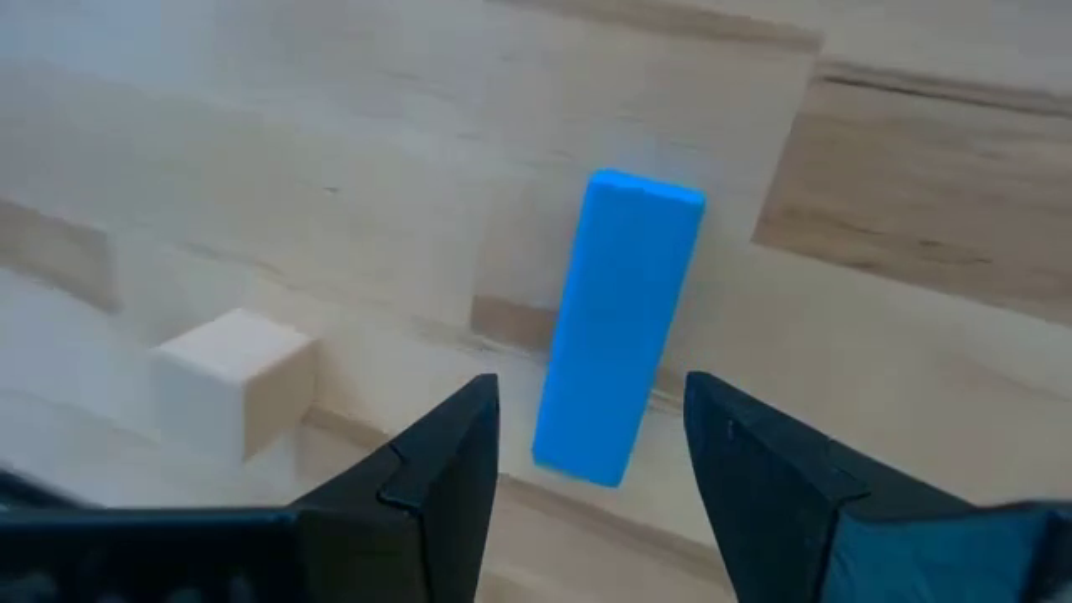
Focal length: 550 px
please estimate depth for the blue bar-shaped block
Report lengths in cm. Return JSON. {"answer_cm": 11.3}
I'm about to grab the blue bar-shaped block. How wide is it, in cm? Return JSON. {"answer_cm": 2.4}
